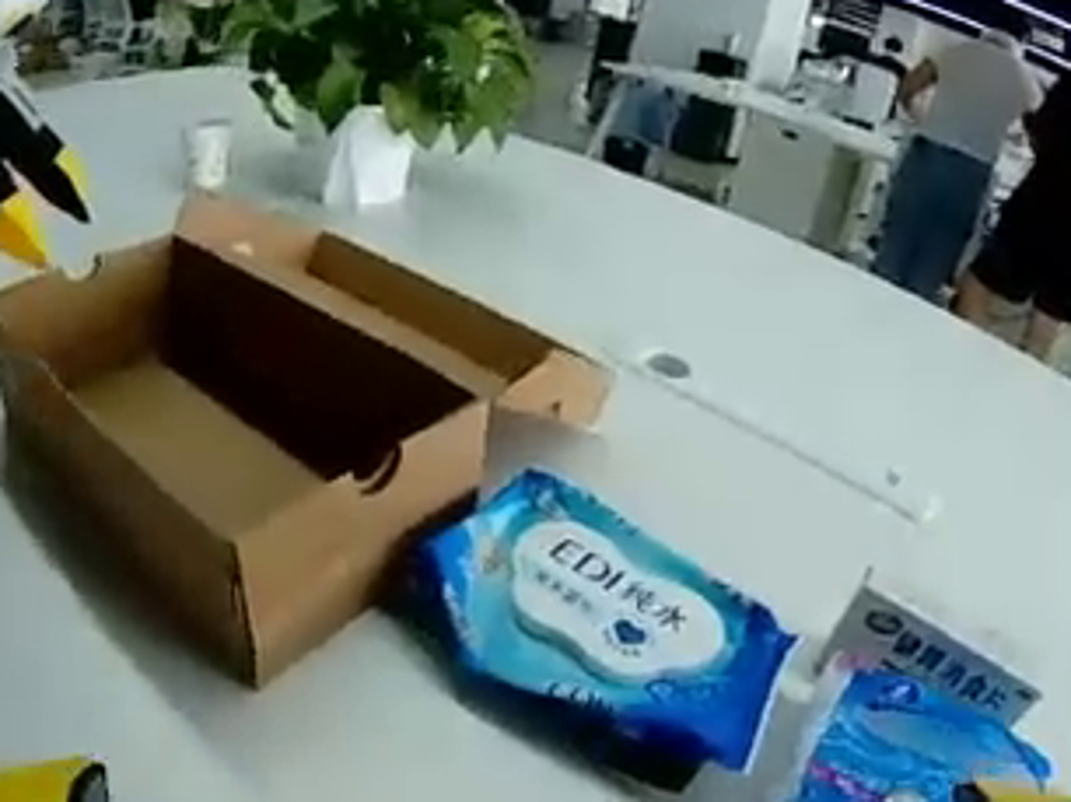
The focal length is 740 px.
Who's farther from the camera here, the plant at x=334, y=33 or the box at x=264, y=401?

plant

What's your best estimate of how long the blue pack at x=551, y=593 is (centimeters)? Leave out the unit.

16.8

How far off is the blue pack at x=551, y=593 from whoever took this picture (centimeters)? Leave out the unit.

33.4

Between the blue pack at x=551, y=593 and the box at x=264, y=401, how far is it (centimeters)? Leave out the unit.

23.7

